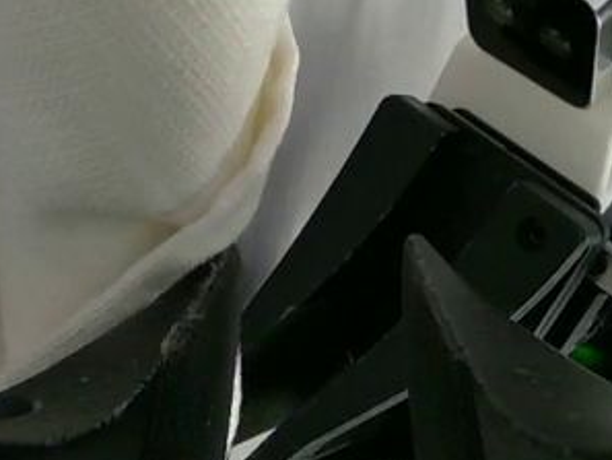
Quick check: how far is the surface at (112, 110) from the surface at (477, 248)? (Unit: cm) Just the number.
11.7
If I'm looking through this camera, how far away is the surface at (493, 89)? (Unit: cm) Just the number.
21.9
20 cm: is the surface at (38, 89) farther than that from the camera? Yes or no?
No.
distance camera the surface at (211, 246)
(Unit: cm) Just the number.
12.5
How far is the surface at (526, 93) from me, looking through this camera? (Unit: cm) Just the number.
21.3
How far do you reckon the surface at (211, 246) is from the surface at (38, 89)? (Unit: cm) Just the number.
3.6
how far away is the surface at (474, 283) from the camera in this shot
(Unit: cm) Just the number.
19.6
